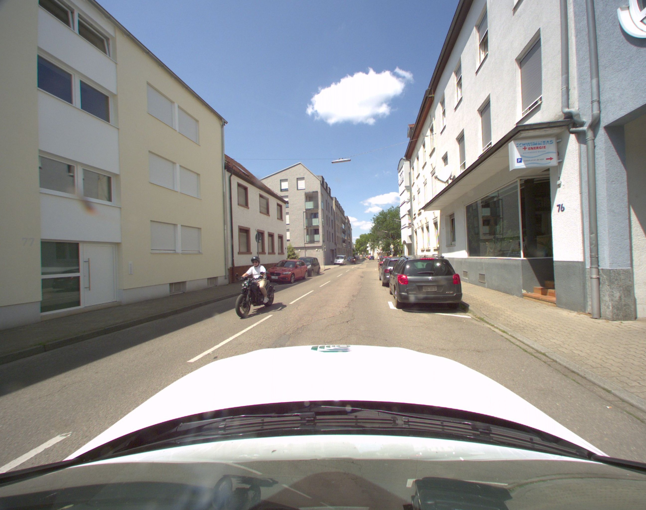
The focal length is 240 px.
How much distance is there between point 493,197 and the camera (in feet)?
28.2

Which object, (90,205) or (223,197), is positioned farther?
(223,197)

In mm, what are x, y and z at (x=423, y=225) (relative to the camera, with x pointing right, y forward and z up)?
(7955, 20115, 2331)

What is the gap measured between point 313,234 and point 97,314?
35.1m

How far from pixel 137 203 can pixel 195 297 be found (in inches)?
161

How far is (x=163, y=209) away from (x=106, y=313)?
4975 mm

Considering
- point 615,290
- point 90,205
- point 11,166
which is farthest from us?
point 90,205

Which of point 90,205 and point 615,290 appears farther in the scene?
point 90,205

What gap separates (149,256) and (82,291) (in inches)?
91.6

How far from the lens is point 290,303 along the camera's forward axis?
7618 millimetres

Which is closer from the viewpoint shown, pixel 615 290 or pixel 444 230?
pixel 615 290

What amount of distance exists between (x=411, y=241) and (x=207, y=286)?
857 inches

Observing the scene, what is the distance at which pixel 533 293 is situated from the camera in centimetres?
658

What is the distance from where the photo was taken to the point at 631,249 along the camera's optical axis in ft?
15.5

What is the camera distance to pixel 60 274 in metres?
6.91

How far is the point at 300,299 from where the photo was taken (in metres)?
8.27

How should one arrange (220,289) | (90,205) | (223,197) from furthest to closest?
(223,197) > (220,289) > (90,205)

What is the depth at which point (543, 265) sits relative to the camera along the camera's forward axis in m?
6.86

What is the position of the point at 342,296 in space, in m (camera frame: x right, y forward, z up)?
(0.51, 8.40, -1.49)

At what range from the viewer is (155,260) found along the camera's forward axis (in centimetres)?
966

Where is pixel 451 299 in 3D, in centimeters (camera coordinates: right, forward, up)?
(316, 615, -115)

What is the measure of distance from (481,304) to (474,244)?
484 centimetres

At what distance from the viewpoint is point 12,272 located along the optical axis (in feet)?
19.1
